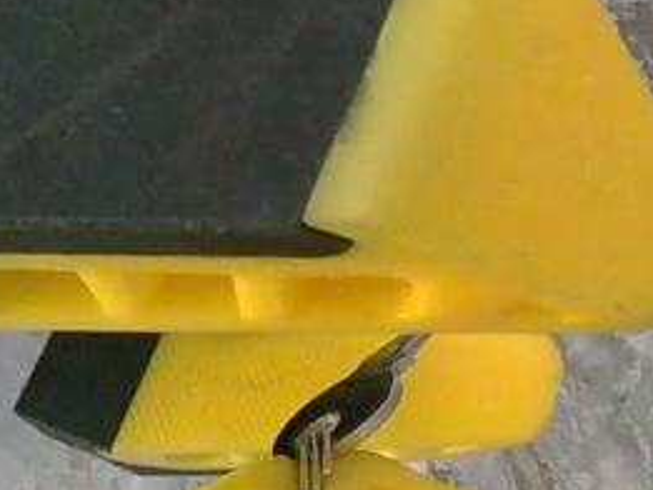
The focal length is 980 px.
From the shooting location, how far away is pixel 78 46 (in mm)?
65

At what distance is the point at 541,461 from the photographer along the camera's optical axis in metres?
0.307

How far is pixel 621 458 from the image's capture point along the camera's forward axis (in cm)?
30.4

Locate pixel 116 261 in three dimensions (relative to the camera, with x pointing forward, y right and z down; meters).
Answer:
(0.065, -0.014, 0.001)

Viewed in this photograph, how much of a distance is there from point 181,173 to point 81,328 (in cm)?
2.4

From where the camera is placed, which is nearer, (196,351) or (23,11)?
(23,11)

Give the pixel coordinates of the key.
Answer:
(349, 416)

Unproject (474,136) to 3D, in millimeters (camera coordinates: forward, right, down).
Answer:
(67, 10, -8)

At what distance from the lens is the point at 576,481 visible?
30.2 cm

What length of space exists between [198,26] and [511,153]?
0.024 m

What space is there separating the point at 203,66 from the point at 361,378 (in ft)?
0.252

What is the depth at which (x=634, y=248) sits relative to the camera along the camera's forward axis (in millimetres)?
82

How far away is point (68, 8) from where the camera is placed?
6.5 centimetres

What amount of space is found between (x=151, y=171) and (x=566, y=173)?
0.032m

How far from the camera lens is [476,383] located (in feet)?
0.463

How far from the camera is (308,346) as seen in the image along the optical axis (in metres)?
0.143

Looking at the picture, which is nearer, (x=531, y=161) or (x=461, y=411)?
(x=531, y=161)

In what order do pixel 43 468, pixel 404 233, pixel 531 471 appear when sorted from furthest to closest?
pixel 43 468
pixel 531 471
pixel 404 233
